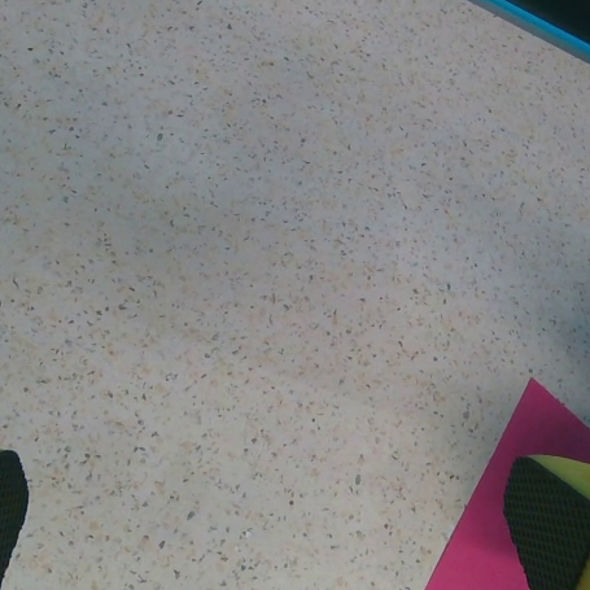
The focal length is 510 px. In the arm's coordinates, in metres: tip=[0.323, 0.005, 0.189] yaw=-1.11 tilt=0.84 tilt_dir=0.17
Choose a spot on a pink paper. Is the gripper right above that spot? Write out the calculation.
Pink paper: at (479, 569)
Going straight down, the gripper lands at: (157, 463)
Offset right in the picture: about 0.187 m
Offset up in the picture: about -0.057 m
Picture right, in the arm's axes = (cos(yaw), sin(yaw)) = (cos(-1.11), sin(-1.11)) = (0.445, -0.896)
Picture up, in the arm's axes = (-sin(yaw), cos(yaw)) = (0.896, 0.445)
Move = offset right * picture right + offset up * picture up = 0.187 * (0.445, -0.896) + (-0.057) * (0.896, 0.445) = (0.032, -0.193) m
Target = tip + move = (0.323, 0.005) + (0.032, -0.193) = (0.355, -0.188) m
Distance to move = sqrt(0.032^2 + (-0.193)^2) = 0.196 m
Lined up (within 0.02 m)? 0.196 >= 0.02, so no
